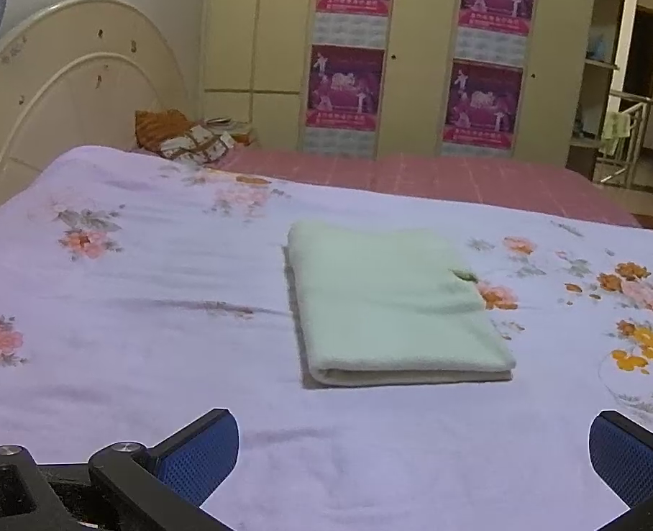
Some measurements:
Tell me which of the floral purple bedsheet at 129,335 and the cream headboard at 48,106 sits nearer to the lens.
floral purple bedsheet
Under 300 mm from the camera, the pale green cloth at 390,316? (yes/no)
No.
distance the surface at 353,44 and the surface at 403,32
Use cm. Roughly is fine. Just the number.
27
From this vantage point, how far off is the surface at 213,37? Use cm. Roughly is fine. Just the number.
272
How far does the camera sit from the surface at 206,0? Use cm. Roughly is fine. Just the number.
262
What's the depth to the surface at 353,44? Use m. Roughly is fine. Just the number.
2.68
